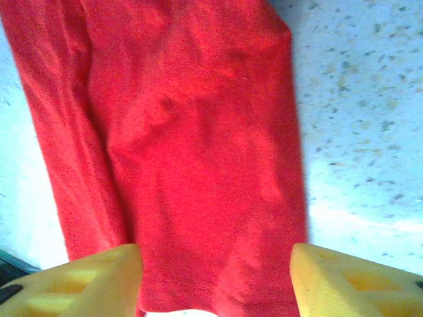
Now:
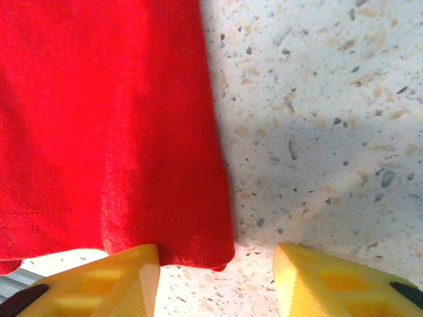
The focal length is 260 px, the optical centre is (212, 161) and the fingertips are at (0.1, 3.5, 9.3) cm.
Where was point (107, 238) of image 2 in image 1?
[224, 306]
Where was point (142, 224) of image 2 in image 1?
[258, 302]
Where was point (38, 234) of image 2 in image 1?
[171, 296]
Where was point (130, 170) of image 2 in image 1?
[250, 265]
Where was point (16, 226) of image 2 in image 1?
[158, 289]
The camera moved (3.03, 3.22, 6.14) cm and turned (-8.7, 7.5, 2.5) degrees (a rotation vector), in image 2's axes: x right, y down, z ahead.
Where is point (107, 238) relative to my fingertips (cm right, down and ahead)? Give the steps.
In image 1: (224, 306)
Lens distortion: small
Without the rotation = (224, 306) rotated by (8.7, -7.5, -2.5) degrees = (195, 258)
Parallax in x = 195 - 107 = 88 px
Pixels from centre = 195 - 212 = -17 px
Depth = (focal length * move right - pixels from centre * move ahead) / parallax = (260 * 3.03 - (-17) * 6.14) / 88 = (787.8 - (-104.38)) / 88 = 892.18 / 88 = 10.1 cm
Right of the camera = (x - centre x) * depth / focal length = (107 - 212) * 10.1 / 260 = -4.1 cm
Down from the camera = (y - centre y) * depth / focal length = (238 - 161) * 10.1 / 260 = 3.0 cm
From the fingertips = (right, down, depth) - fingertips = (-4.1, 3.0, 10.1) - (0.1, 3.5, 9.3) = (-4.2, -0.5, 0.8) cm
Between the fingers? maybe
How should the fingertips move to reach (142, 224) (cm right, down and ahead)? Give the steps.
In image 1: (258, 302)
Lens distortion: small
Without the rotation = (258, 302) rotated by (8.7, -7.5, -2.5) degrees = (226, 252)
Parallax in x = 226 - 142 = 84 px
Pixels from centre = 226 - 212 = 14 px
Depth = (focal length * move right - pixels from centre * move ahead) / parallax = (260 * 3.03 - 14 * 6.14) / 84 = (787.8 - 85.96) / 84 = 701.84 / 84 = 8.4 cm
Right of the camera = (x - centre x) * depth / focal length = (142 - 212) * 8.4 / 260 = -2.3 cm
Down from the camera = (y - centre y) * depth / focal length = (224 - 161) * 8.4 / 260 = 2.0 cm
From the fingertips = (right, down, depth) - fingertips = (-2.3, 2.0, 8.4) - (0.1, 3.5, 9.3) = (-2.4, -1.5, -0.9) cm
Between the fingers? maybe
